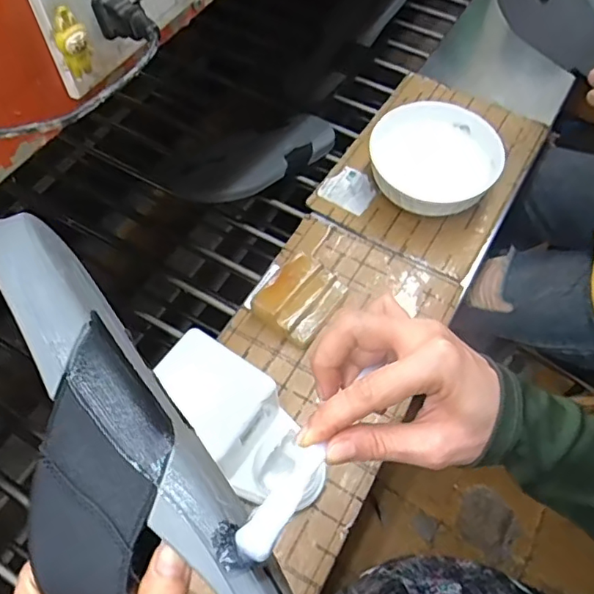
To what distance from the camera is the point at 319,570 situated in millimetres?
536

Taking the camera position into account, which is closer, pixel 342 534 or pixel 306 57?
pixel 342 534

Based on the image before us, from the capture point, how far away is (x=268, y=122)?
1.028 meters

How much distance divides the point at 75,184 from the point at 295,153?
1.823ft

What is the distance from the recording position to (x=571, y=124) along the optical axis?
1.011 metres

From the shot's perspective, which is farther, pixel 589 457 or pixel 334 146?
pixel 334 146

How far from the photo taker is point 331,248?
732mm

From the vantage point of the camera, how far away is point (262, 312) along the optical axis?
0.651 meters

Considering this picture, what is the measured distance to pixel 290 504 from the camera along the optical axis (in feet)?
0.781

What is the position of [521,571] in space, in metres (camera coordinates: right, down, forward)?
(0.515, 0.629, 1.245)

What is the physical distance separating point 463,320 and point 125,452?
0.748 meters

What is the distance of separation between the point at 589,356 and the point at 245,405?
0.556 meters

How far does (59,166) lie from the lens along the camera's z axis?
1111mm

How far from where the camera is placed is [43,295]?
9.33 inches

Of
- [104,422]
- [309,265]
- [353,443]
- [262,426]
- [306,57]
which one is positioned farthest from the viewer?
[306,57]

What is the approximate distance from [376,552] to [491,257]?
2.630ft

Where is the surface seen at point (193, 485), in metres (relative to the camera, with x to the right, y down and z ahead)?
(-0.044, 0.081, 0.233)

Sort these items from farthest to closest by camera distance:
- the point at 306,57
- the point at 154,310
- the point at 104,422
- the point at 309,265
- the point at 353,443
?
the point at 154,310 > the point at 306,57 > the point at 309,265 > the point at 353,443 > the point at 104,422

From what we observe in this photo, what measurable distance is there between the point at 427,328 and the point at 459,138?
1.876ft

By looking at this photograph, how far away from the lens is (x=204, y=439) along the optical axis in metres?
0.510

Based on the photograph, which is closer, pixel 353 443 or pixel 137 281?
pixel 353 443

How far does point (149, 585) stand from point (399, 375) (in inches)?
5.53

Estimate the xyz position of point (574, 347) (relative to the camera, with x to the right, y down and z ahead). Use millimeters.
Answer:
(408, 75, 798)
